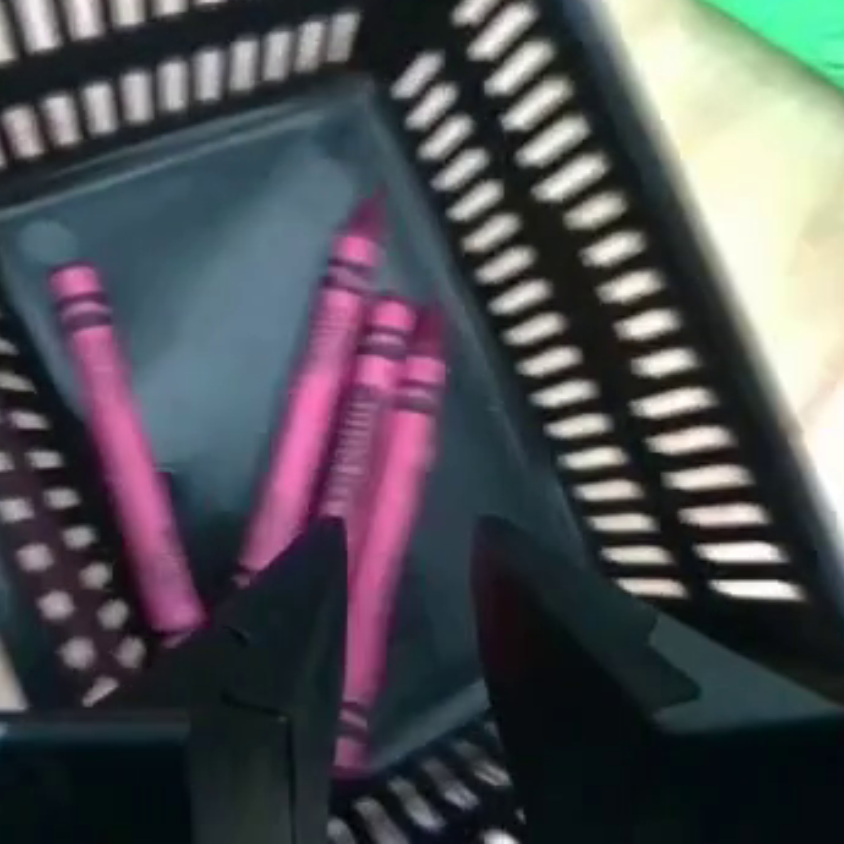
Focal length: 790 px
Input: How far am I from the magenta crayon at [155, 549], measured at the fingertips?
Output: roughly 5.5 centimetres
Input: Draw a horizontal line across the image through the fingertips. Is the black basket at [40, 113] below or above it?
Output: above
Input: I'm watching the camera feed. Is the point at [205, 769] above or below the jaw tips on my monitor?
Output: below
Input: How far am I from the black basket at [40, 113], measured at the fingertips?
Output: roughly 9.6 centimetres
